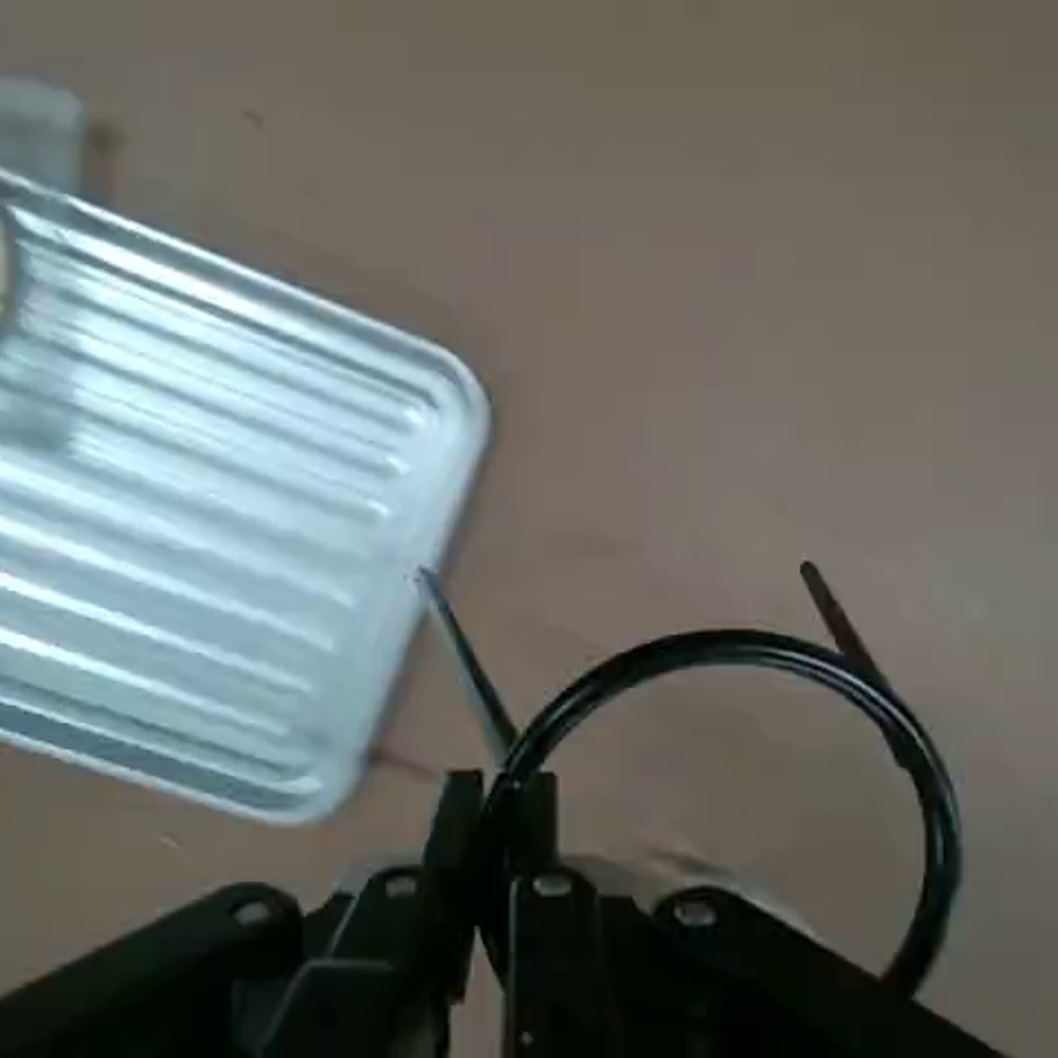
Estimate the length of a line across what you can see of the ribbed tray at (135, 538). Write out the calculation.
Actual size ≈ 19.8 cm
Edges: (34, 747), (224, 260)
Apparent size = √((224 - 34)² + (747 - 260)²) = 523 px
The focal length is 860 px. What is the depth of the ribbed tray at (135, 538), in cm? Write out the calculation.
Depth = focal length × actual size / apparent size = 860 × 19.8 / 523 = 32.6 cm
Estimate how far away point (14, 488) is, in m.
0.32
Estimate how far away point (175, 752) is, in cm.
33.5
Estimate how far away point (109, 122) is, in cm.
32.1
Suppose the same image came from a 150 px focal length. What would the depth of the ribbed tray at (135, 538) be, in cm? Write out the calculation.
Depth = focal length × actual size / apparent size = 150 × 19.8 / 523 = 5.7 cm
